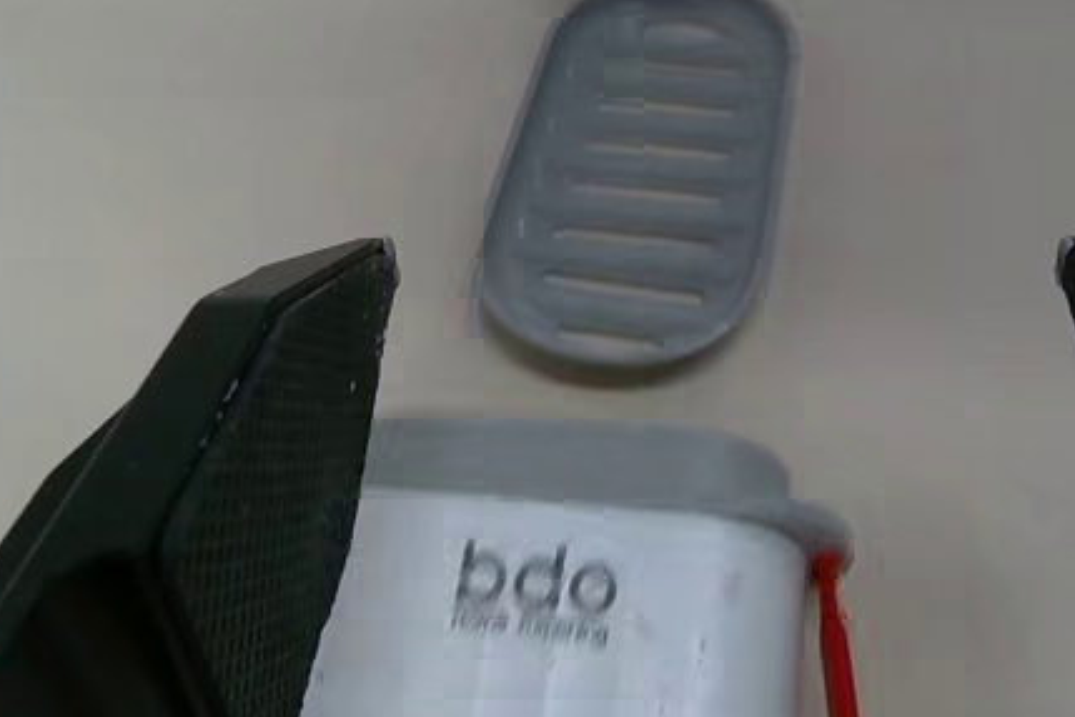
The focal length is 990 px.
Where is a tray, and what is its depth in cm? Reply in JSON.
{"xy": [645, 166], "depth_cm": 20.4}
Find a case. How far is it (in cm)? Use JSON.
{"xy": [585, 617], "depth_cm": 11.4}
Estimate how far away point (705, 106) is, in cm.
21.4
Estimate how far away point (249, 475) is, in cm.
6.7
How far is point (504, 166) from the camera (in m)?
0.20
